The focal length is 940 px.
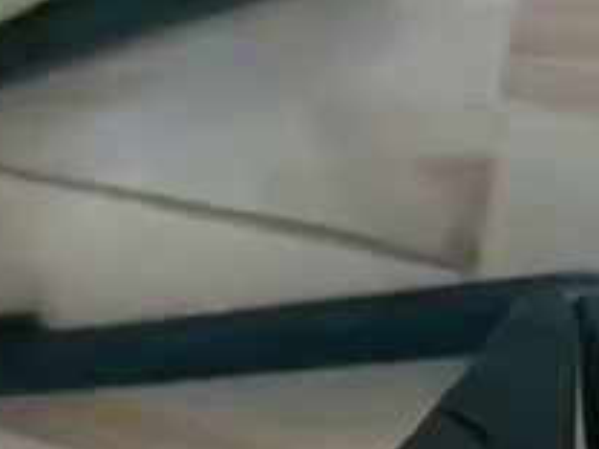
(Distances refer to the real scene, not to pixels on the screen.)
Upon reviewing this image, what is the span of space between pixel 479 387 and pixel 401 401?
6.5cm

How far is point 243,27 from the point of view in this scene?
14.5 centimetres

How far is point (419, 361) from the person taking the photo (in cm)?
13.7

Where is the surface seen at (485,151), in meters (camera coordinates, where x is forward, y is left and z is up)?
(0.129, -0.026, 0.010)

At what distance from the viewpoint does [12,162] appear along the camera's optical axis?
0.168m

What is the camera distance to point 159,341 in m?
0.155

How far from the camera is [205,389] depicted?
0.156 m

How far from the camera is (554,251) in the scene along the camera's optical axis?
0.126m

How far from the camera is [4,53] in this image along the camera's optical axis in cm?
15.9

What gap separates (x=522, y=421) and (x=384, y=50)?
0.249 ft

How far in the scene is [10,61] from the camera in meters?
0.160

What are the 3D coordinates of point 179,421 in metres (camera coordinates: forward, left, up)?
(0.159, 0.018, -0.031)

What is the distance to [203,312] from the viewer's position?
0.154 m

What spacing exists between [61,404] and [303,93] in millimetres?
69

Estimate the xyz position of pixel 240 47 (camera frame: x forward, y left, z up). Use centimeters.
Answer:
(14.5, 0.8, 2.7)
